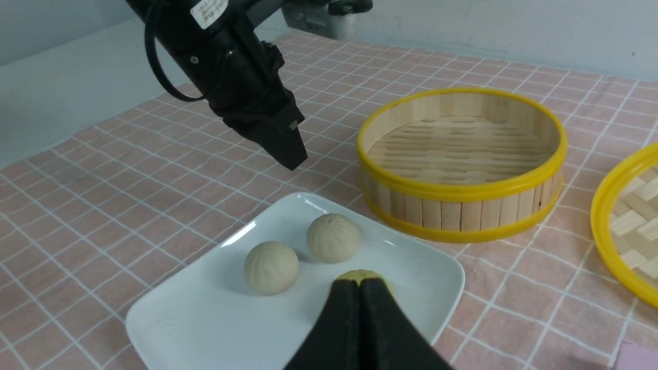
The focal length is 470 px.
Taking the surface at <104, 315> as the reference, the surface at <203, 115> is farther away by 36 cm.
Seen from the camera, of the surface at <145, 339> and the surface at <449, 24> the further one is the surface at <449, 24>.
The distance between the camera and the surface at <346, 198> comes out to 57 cm.
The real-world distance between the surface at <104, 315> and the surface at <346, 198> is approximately 29 cm.
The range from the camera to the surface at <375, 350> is 8 cm.
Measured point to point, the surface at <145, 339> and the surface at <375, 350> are 40 cm apart.
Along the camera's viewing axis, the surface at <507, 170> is 51 cm out.
